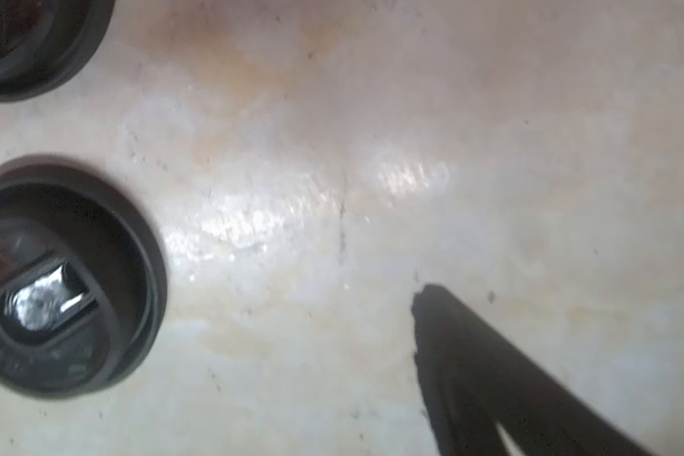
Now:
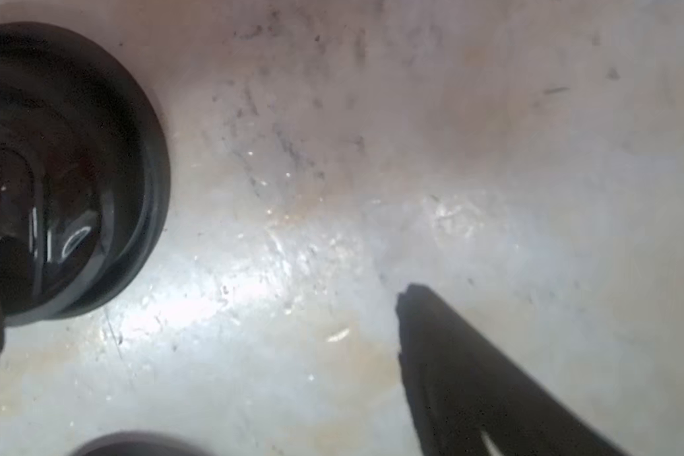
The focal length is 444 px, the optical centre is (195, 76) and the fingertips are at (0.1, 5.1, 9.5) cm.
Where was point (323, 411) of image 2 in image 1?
[201, 122]
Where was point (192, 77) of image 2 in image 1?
out of view
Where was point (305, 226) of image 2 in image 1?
out of view
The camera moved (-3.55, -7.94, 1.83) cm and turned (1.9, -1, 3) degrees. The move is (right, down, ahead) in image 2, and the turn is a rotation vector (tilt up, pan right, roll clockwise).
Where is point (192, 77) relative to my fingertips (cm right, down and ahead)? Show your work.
Same point in image 1: out of view, so can't triangulate
Depth by eye: about 13.3 cm
Right of the camera = (x - centre x) * depth / focal length = (192 - 195) * 13.3 / 444 = -0.1 cm
Down from the camera = (y - centre y) * depth / focal length = (77 - 76) * 13.3 / 444 = 0.0 cm
Offset = (right, down, depth) - fingertips = (-0.1, 0.0, 13.3) - (0.1, 5.1, 9.5) = (-0.2, -5.1, 3.8) cm
Would the fingertips close on that exact spot? no
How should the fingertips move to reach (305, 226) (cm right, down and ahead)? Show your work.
Same point in image 1: out of view, so can't triangulate
Depth by eye: about 13.4 cm
Right of the camera: about 3.3 cm
Down from the camera: about 4.2 cm
Offset = (right, down, depth) - fingertips = (3.3, 4.2, 13.4) - (0.1, 5.1, 9.5) = (3.2, -0.9, 3.9) cm
Would the fingertips close on that exact spot? no
